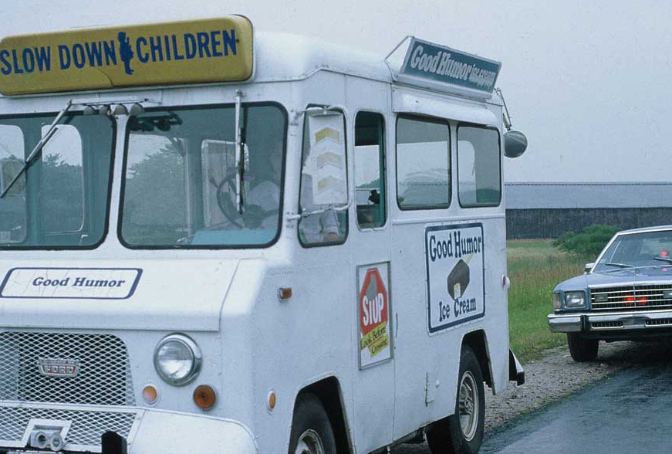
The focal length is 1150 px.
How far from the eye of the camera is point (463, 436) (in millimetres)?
8548

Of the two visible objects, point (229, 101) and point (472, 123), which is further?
point (472, 123)

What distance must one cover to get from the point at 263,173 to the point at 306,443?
57.9 inches

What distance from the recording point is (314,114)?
6.08m

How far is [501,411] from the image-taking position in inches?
432

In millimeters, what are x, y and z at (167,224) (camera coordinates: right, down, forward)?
(-893, -14, 6125)

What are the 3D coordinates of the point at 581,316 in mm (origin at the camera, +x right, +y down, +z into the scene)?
(3027, 1099, 14142)

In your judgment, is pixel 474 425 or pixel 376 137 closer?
pixel 376 137

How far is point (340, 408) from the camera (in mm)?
6518

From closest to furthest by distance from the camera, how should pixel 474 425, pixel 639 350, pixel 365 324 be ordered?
1. pixel 365 324
2. pixel 474 425
3. pixel 639 350

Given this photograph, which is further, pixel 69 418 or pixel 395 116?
pixel 395 116

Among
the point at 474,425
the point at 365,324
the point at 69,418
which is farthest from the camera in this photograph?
the point at 474,425

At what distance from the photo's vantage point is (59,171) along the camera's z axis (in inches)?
253

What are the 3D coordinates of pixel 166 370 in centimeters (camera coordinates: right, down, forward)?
(-82, 69, 556)

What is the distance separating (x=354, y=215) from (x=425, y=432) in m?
2.64

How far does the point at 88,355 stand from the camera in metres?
5.77

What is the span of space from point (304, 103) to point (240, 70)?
0.38 metres

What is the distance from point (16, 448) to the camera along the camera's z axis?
5.67m

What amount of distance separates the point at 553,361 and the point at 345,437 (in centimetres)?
873

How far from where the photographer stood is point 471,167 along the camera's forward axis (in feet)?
28.8

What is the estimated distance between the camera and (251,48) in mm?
5990

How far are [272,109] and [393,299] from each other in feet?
5.77

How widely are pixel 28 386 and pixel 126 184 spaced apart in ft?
3.85
